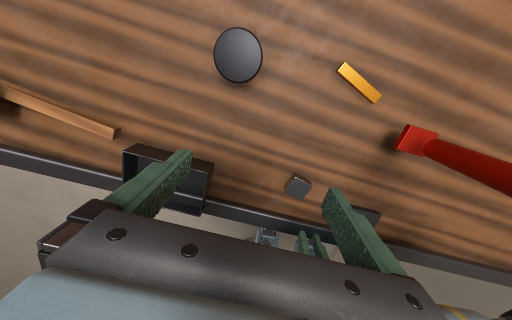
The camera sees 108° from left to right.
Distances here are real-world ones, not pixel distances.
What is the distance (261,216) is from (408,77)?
0.440m

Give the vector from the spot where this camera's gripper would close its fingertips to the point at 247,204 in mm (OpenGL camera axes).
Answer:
(-26, -104, -356)

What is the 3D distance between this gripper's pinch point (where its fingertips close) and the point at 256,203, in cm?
36.7

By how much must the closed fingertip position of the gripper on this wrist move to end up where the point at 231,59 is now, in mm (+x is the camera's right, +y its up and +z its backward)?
(-47, 198, -188)

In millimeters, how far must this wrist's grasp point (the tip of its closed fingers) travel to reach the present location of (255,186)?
336

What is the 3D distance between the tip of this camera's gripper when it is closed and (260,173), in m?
0.317

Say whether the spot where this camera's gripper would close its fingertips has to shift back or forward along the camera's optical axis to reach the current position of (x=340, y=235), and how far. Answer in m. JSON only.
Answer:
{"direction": "back", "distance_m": 0.032}

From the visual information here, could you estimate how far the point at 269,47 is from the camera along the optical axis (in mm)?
361

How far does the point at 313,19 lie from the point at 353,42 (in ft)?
0.285

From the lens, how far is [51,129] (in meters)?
0.441

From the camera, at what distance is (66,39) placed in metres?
0.367

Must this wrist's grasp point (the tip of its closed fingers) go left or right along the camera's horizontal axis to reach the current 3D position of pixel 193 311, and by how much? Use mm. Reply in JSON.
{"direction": "left", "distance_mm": 17}

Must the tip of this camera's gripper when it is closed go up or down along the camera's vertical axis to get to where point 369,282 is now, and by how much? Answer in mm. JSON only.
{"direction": "down", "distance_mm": 24}

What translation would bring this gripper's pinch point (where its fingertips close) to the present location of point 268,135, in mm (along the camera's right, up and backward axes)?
(25, 72, -278)

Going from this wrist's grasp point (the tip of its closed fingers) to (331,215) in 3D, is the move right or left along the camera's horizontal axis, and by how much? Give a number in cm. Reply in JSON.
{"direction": "right", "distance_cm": 5.2}

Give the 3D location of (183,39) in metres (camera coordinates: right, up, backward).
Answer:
(-0.139, 0.231, -0.360)

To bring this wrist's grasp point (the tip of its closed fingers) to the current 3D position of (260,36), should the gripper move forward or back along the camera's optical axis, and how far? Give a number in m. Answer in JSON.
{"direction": "forward", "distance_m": 0.202}

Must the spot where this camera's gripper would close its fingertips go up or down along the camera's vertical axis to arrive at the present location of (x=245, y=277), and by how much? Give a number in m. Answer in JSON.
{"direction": "down", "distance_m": 0.016}

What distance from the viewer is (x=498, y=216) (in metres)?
0.496

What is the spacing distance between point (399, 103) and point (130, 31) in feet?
1.820
